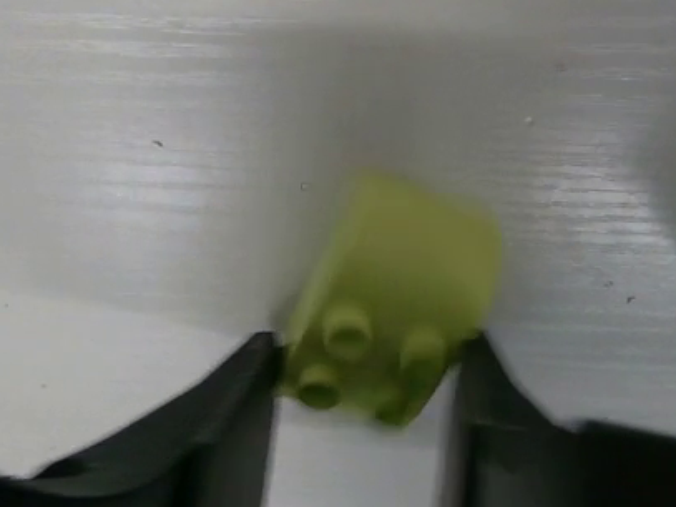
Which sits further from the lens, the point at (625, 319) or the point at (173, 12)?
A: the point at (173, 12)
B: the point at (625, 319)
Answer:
B: the point at (625, 319)
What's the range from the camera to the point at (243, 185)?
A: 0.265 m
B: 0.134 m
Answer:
B: 0.134 m
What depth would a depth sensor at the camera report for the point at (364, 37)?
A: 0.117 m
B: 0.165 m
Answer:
A: 0.117 m
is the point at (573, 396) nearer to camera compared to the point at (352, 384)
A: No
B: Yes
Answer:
A: No
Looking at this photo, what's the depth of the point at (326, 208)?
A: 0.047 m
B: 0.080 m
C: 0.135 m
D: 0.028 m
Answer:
C: 0.135 m
